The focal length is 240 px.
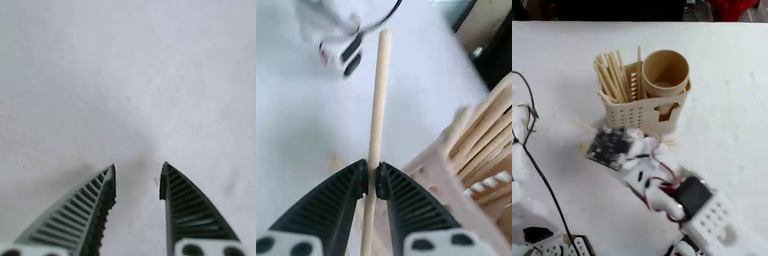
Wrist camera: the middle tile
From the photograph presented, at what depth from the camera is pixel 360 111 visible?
34.0 centimetres

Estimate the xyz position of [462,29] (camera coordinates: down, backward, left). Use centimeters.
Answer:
(-47.4, -116.6, -37.9)

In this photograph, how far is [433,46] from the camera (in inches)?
18.71

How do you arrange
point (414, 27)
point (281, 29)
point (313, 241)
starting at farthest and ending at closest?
1. point (414, 27)
2. point (281, 29)
3. point (313, 241)

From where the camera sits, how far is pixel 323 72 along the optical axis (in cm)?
34.1

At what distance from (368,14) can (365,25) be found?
3.2cm

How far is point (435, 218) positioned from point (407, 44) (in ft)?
1.317

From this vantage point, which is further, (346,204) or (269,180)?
(269,180)

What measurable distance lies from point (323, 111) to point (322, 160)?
0.067 metres

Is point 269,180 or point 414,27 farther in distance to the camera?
point 414,27

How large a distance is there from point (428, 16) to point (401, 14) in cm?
7.1

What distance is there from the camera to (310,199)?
0.097 m

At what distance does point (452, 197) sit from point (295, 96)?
236mm

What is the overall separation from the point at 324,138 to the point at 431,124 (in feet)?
0.568

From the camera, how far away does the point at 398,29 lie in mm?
451

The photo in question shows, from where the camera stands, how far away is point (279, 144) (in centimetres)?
27.6

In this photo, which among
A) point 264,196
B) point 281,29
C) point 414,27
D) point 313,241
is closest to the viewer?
point 313,241

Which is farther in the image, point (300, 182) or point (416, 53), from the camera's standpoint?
point (416, 53)

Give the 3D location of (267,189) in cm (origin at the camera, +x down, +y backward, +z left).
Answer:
(6.4, -25.3, 12.2)

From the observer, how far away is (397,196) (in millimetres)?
102

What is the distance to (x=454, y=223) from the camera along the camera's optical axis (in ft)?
0.282

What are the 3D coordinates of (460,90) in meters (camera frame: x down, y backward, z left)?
(-0.069, -0.452, -0.144)

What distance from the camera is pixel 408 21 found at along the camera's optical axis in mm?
473
